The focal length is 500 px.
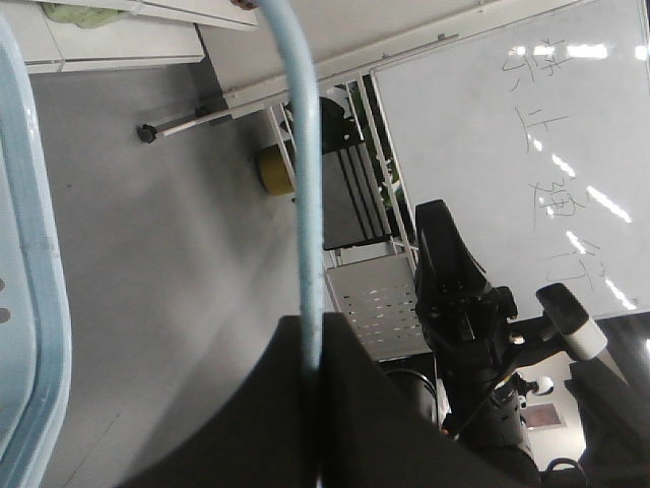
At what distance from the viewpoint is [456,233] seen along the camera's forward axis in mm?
377

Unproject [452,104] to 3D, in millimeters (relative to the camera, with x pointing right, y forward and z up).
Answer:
(496, 1775, 427)

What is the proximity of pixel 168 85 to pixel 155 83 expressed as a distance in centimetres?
9.5

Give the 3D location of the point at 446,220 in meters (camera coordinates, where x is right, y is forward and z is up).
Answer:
(0.100, 0.375, 0.004)

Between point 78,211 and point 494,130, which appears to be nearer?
point 78,211

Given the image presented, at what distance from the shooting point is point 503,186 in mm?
1838

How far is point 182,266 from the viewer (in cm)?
181.6

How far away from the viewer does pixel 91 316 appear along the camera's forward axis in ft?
4.41

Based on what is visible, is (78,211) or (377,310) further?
(377,310)

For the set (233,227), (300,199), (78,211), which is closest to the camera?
(300,199)

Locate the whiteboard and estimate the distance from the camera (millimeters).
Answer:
(488, 132), 1783 millimeters

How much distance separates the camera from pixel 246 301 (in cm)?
224.1

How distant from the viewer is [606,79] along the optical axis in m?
1.65

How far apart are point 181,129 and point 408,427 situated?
6.888 feet

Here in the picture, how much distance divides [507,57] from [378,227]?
751 millimetres

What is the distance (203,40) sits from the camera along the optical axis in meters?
2.22

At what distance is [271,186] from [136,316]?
1389 mm

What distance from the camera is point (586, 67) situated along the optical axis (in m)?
1.65
